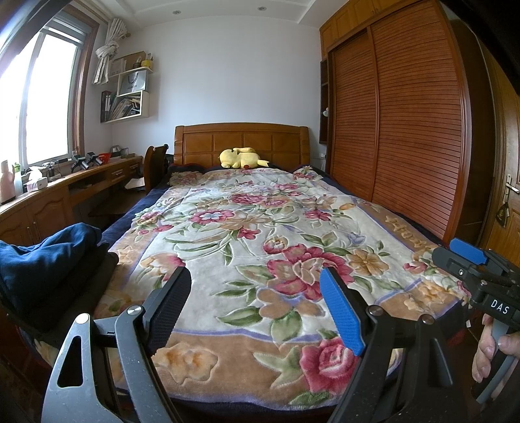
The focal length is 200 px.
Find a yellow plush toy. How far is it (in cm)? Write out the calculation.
Location: (244, 157)
Edges: (219, 158), (259, 158)
Size in pixels = 259 − 219 = 40 px
True size ≈ 37.2 cm
Depth = focal length × true size ÷ size in pixels = 200 × 37.2 ÷ 40 = 186.0 cm
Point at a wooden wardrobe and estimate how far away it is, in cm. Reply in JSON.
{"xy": [399, 150], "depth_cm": 86.0}
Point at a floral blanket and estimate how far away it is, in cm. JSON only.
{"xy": [255, 237], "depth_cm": 72.5}
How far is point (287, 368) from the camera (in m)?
0.26
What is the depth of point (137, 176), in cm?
165.1
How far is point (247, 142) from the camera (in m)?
1.94
